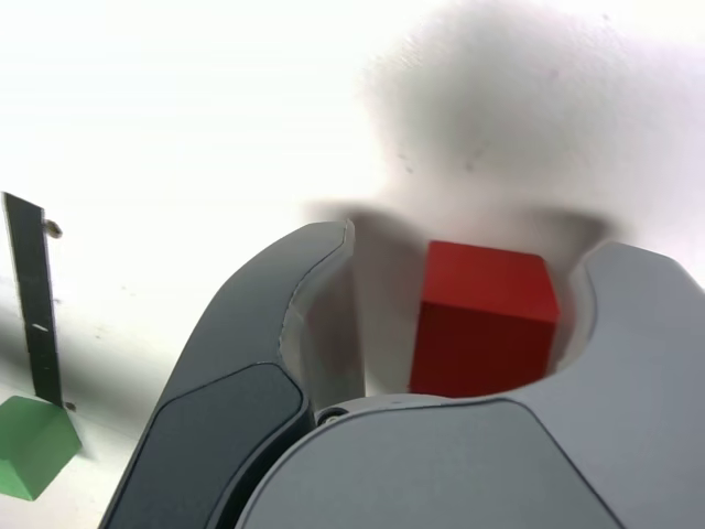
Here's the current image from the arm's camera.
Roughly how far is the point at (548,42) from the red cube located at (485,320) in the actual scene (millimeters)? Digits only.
80
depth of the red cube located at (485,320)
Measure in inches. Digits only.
5
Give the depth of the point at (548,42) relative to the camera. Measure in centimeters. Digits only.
12
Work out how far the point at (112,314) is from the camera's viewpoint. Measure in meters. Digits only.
0.22
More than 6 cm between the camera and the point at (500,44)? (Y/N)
Y
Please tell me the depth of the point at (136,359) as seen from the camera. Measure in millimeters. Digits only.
232
